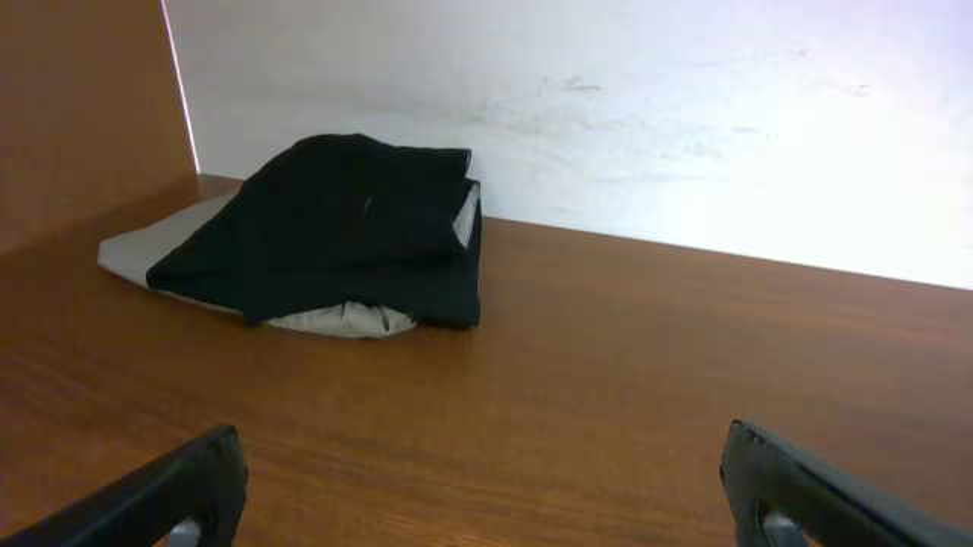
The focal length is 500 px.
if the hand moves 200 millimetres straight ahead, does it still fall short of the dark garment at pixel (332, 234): yep
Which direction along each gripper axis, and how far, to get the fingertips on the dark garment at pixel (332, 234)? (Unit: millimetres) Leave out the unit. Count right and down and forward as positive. -144, 95, 355
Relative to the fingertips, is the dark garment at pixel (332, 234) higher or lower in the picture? higher
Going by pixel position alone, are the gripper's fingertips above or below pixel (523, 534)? above
